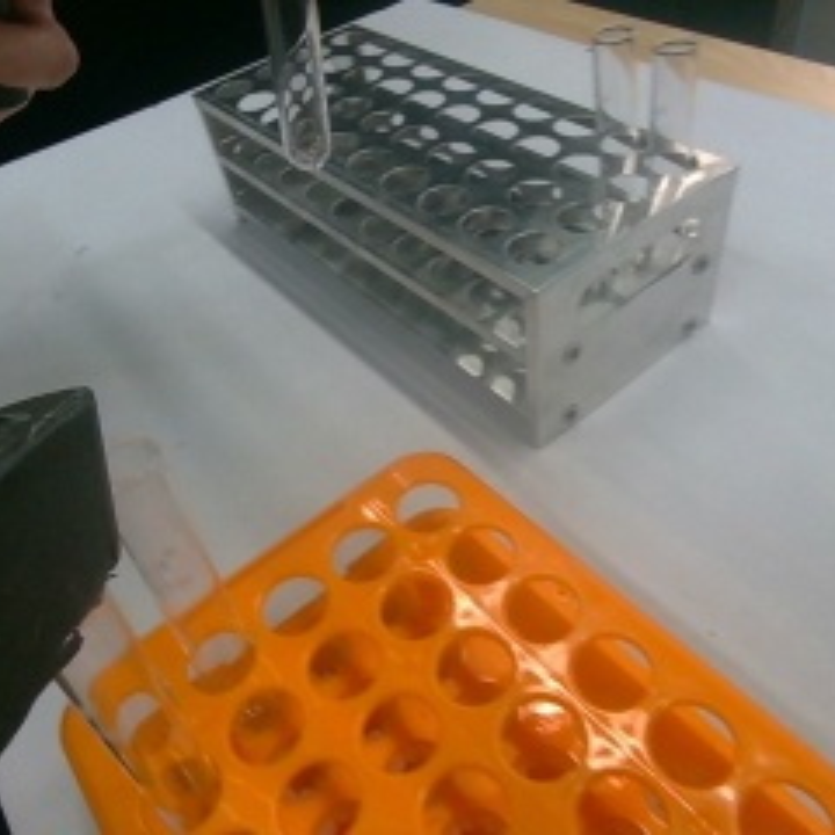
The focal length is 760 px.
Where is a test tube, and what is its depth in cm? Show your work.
Position in the image: (168, 551)
Edges: (144, 579), (203, 550)
Size in the image = sqrt((203 - 144)**2 + (579 - 550)**2) = 66 px
Actual size ~ 1.3 cm
Depth = focal length * actual size / size in the image = 760 * 1.3 / 66 = 15.0 cm
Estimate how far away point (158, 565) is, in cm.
15.4
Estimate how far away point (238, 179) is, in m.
0.396
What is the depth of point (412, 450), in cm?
29.1
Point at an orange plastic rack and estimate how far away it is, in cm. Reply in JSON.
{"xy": [460, 697], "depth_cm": 17.6}
